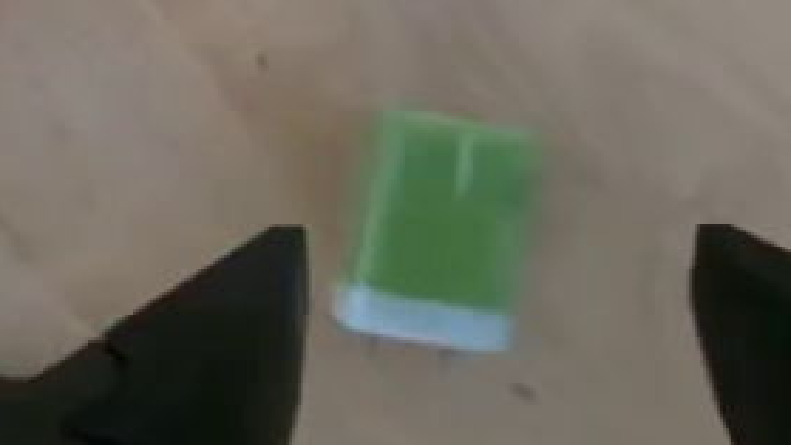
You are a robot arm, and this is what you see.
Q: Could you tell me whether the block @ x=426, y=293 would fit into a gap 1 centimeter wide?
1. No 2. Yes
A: 1. No
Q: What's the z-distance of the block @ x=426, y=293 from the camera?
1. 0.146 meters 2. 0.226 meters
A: 1. 0.146 meters
